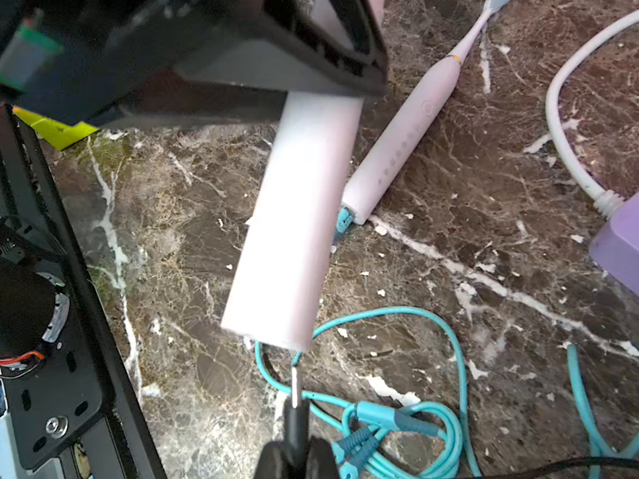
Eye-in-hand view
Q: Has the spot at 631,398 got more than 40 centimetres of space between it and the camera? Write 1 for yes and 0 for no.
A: 0
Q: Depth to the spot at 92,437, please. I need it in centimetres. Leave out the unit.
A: 25.7
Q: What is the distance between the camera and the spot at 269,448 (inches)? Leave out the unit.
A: 3.4
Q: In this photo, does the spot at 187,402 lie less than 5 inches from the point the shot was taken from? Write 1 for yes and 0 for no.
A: 0
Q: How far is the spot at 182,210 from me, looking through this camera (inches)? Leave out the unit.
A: 12.5
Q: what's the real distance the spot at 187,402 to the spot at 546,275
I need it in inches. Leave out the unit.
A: 9.0
